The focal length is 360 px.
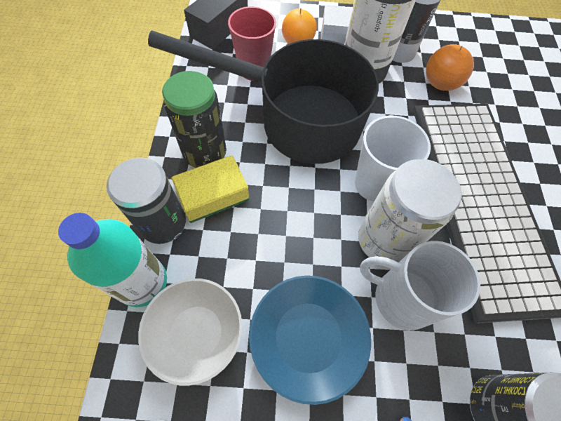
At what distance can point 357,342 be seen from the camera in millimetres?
440

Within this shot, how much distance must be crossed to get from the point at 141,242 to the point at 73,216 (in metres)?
0.086

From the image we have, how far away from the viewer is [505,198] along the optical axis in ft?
1.750

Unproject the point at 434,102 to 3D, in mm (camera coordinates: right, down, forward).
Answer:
(272, -190, 633)

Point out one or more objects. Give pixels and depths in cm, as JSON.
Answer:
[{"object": "block", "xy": [211, 19], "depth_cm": 62.5}, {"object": "cube", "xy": [335, 23], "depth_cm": 63.8}, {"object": "keyboard", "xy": [492, 216], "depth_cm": 51.9}, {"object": "cup", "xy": [252, 27], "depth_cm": 61.0}]

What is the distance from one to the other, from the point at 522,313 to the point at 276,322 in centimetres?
31.8

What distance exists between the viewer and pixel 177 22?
6.635ft

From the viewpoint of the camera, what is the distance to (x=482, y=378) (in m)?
0.433

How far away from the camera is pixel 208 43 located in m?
0.664

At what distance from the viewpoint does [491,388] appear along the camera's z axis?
39.4 cm

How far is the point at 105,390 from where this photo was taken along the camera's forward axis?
0.421 m

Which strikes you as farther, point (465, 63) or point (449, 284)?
point (465, 63)

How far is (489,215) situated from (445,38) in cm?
39.3

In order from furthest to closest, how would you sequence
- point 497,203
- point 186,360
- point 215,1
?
point 215,1
point 497,203
point 186,360

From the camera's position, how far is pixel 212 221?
1.704ft

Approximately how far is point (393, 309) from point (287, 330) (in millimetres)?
133

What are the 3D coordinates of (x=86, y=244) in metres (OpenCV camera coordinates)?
(-0.171, 0.030, 0.316)

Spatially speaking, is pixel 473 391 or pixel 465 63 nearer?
pixel 473 391
